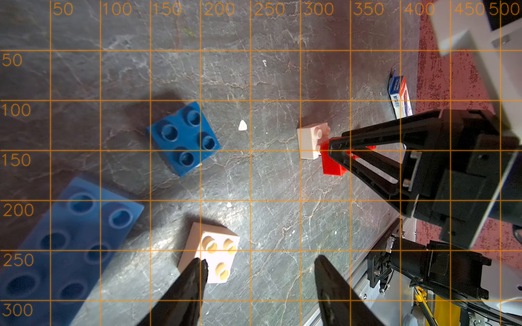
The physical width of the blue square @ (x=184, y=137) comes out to 3 cm.
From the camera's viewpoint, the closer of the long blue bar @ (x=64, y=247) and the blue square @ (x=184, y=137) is the long blue bar.
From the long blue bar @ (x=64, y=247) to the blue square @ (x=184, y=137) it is 7 cm.
